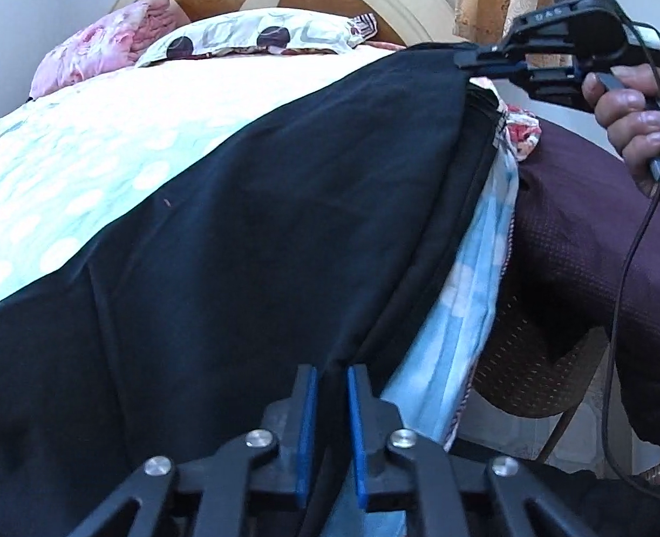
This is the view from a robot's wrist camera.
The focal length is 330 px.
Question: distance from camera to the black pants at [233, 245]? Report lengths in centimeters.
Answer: 14.0 centimeters.

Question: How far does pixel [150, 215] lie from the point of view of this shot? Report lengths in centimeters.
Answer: 15.1 centimeters.

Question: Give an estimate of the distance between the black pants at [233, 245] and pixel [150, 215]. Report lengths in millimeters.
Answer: 54 millimeters.

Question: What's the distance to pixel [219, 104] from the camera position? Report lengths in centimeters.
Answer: 31.7 centimeters.

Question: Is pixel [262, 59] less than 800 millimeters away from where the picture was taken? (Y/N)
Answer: Y.

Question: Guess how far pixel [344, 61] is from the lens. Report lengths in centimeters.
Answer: 48.6 centimeters.

